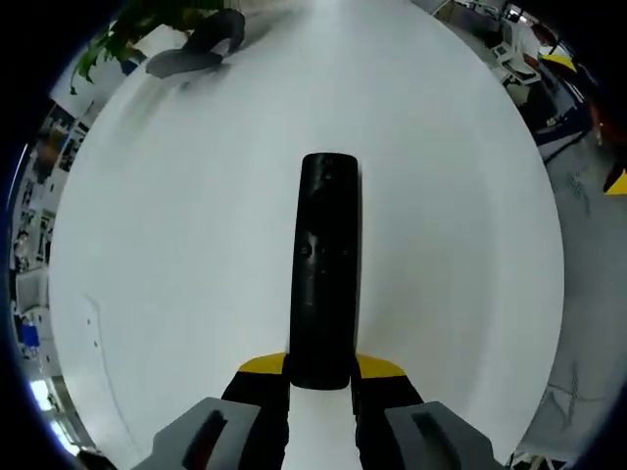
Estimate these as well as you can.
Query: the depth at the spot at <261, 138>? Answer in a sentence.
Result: The spot at <261, 138> is at a depth of 153 millimeters.
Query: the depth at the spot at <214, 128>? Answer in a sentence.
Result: The spot at <214, 128> is at a depth of 159 millimeters.
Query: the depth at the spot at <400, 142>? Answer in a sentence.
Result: The spot at <400, 142> is at a depth of 147 millimeters.
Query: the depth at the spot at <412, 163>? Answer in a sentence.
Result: The spot at <412, 163> is at a depth of 144 millimeters.
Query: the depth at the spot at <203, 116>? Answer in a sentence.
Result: The spot at <203, 116> is at a depth of 164 millimeters.
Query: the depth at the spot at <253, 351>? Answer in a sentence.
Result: The spot at <253, 351> is at a depth of 129 millimeters.
